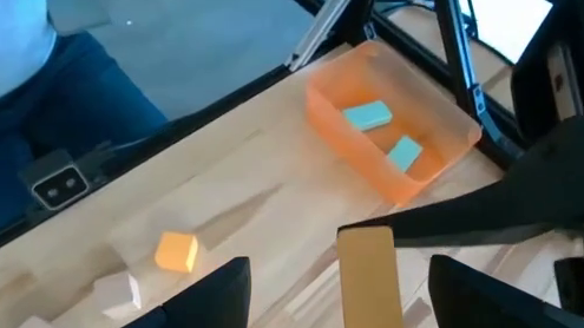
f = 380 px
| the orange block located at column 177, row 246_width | 36 mm |
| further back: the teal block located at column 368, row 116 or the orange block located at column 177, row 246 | the teal block |
